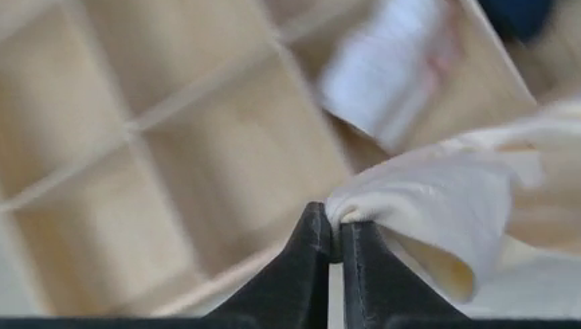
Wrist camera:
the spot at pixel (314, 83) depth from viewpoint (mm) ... 362
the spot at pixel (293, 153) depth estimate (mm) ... 382
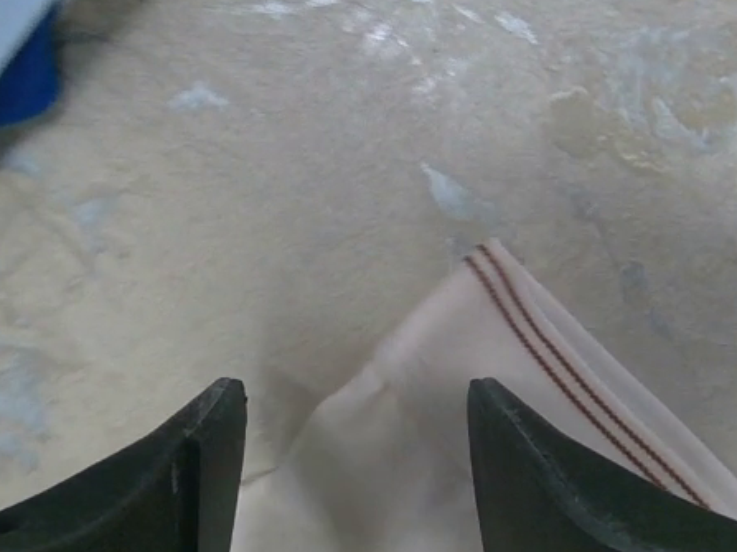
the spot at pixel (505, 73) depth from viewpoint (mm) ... 149
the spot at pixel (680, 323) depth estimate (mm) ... 150
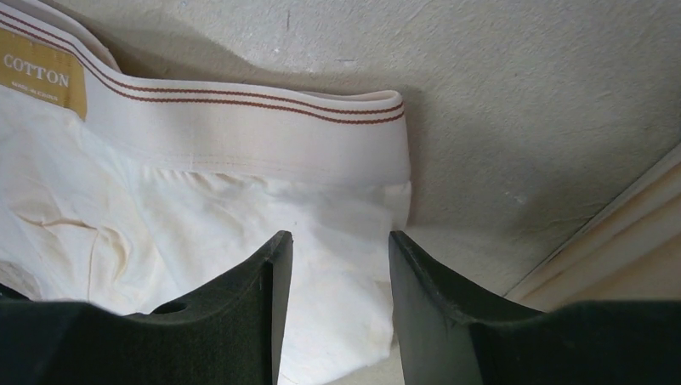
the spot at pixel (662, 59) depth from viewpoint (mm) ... 102
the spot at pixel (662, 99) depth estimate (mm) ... 107
